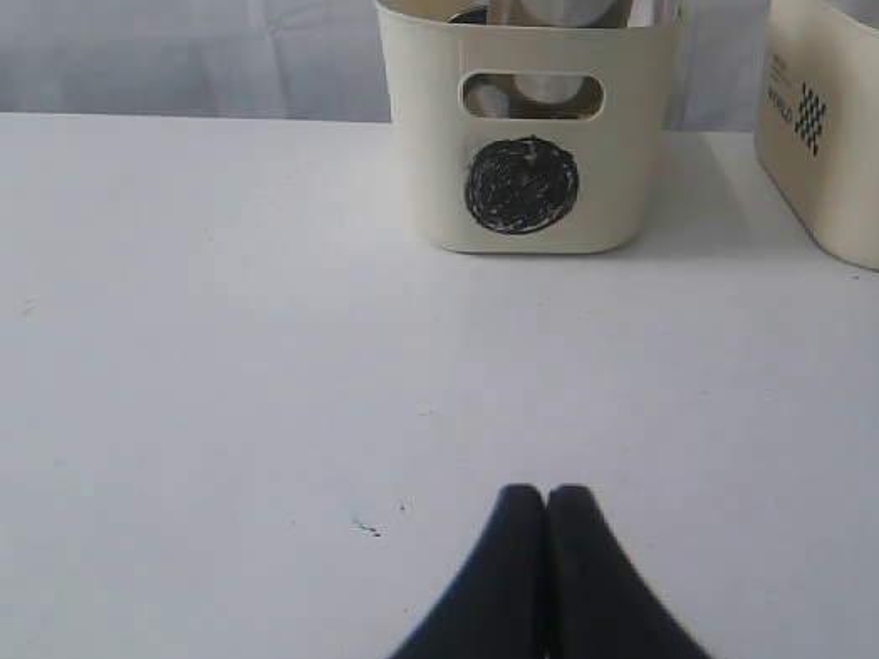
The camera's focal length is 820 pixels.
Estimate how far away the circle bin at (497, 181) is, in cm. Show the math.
Real span ≈ 15.7 cm
Opposite edges: (391, 106), (666, 106)
Span in pixels = 666 - 391 = 275 px
Depth = focal length * real span / span in pixels = 820 * 15.7 / 275 = 46.8 cm
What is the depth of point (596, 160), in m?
0.47
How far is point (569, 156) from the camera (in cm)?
47.0
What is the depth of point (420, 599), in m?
0.30
